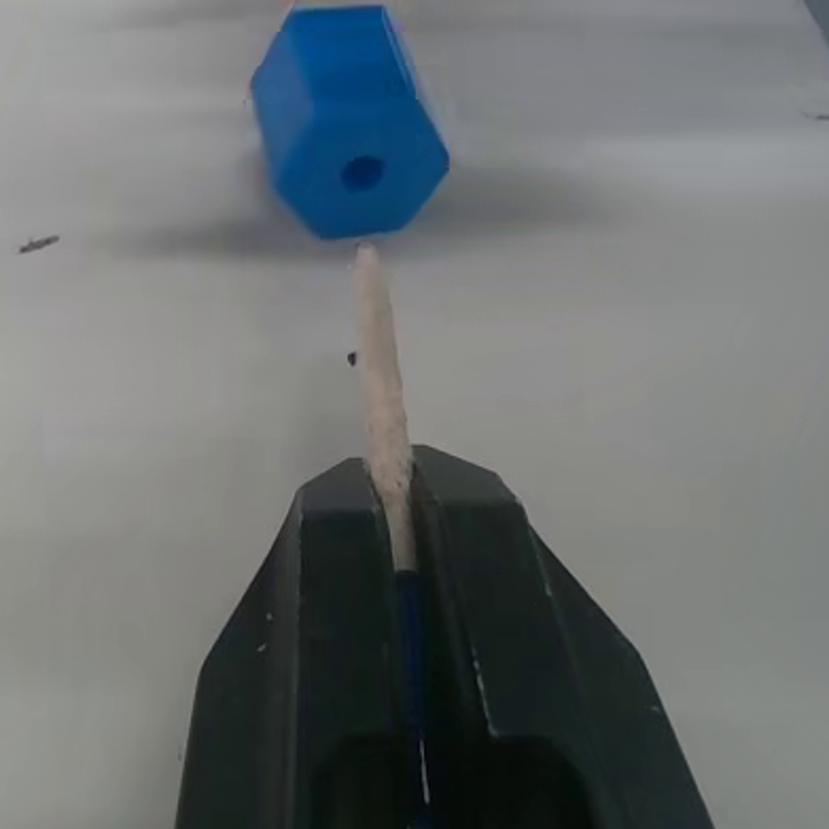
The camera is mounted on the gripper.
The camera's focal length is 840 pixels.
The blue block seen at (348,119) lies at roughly 0.133 m from the camera.
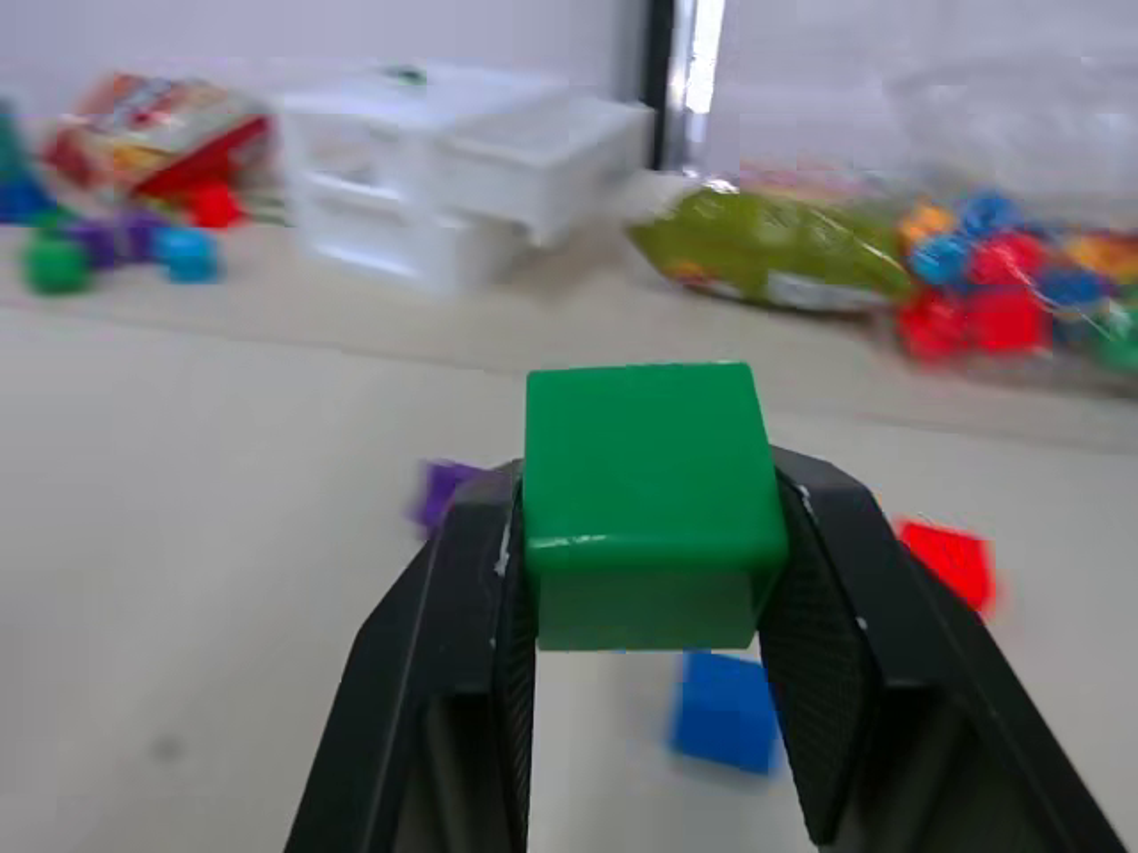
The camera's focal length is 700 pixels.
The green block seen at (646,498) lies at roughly 0.079 m from the camera.
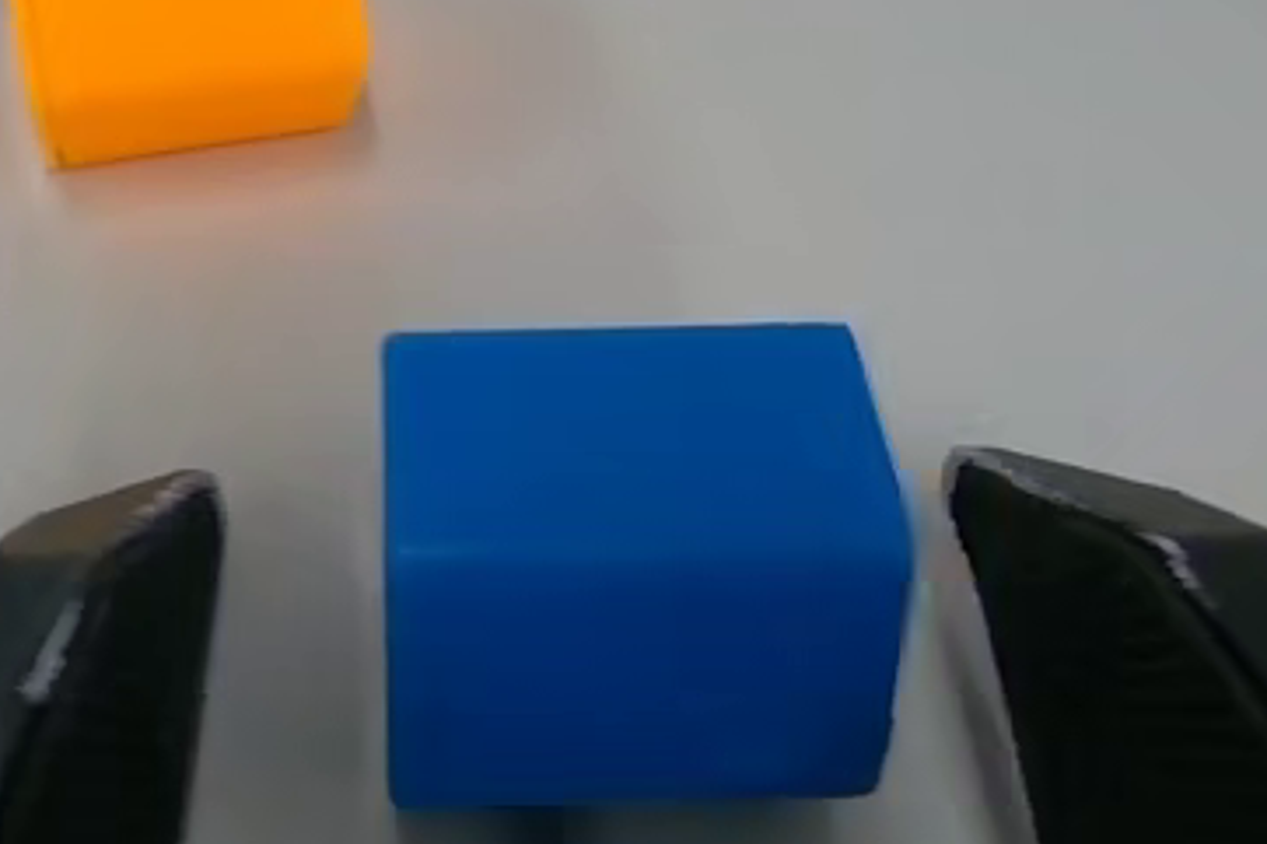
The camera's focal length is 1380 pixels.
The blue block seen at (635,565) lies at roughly 0.080 m from the camera.
